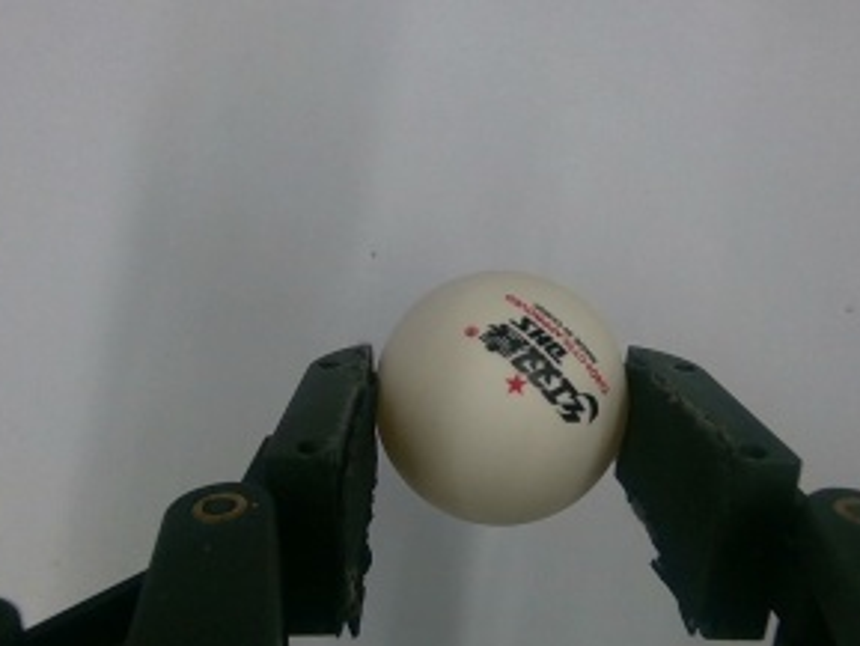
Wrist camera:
the white ping-pong ball grasp width:
3.3 centimetres.
the white ping-pong ball distance from viewpoint:
7.9 centimetres.
